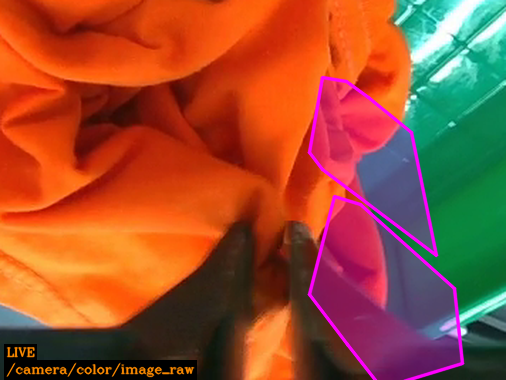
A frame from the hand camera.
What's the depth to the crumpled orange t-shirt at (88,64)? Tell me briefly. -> Measured from the camera, the crumpled orange t-shirt at (88,64) is 122 mm away.
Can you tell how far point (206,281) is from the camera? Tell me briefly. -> The distance from the camera to point (206,281) is 102 mm.
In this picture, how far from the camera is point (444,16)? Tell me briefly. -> In this image, the depth of point (444,16) is roughly 198 mm.
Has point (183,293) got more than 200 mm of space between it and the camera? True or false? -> false
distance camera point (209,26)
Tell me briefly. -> The camera is separated from point (209,26) by 122 mm.
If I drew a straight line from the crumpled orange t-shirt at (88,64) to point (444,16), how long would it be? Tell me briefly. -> distance from the crumpled orange t-shirt at (88,64) to point (444,16) is roughly 135 mm
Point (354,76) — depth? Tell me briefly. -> The camera sees point (354,76) at a depth of 182 mm.
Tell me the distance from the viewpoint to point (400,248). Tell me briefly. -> Point (400,248) lies at roughly 277 mm from the camera.
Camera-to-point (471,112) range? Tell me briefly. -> Point (471,112) lies at roughly 229 mm from the camera.
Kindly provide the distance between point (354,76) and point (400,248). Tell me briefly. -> In the real scene, point (354,76) and point (400,248) are separated by 123 mm, point to point.
